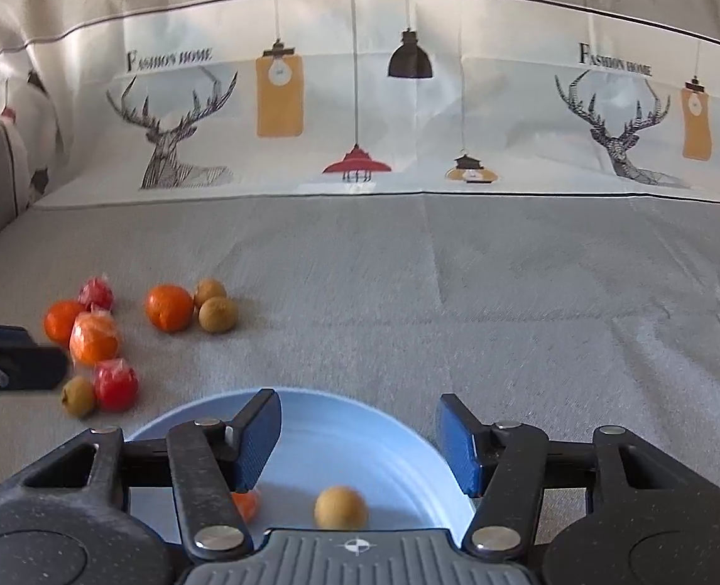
How far off is the point at <223, 438> from whoever took this picture?
Answer: 9.4 centimetres
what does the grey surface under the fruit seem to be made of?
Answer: It looks like woven fabric.
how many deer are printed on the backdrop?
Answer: two
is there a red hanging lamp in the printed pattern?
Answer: yes
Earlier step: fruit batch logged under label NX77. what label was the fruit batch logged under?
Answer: NX77
